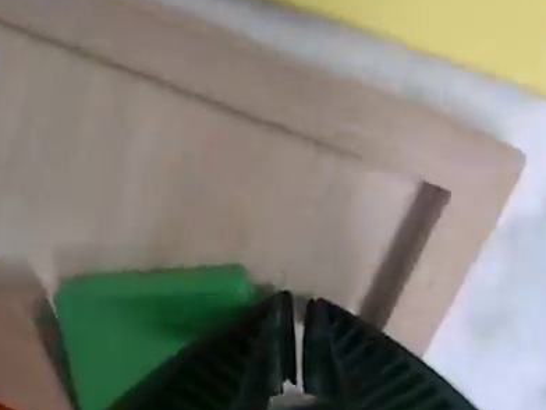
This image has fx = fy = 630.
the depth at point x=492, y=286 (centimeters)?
Roughly 11.9 centimeters
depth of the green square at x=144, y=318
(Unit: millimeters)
Roughly 119 millimeters
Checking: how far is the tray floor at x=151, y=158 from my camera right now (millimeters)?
Roughly 115 millimeters
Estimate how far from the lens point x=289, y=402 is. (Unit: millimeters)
Roughly 132 millimeters
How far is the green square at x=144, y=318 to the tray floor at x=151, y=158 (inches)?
Roughly 1.2 inches
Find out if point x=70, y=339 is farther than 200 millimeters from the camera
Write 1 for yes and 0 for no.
0
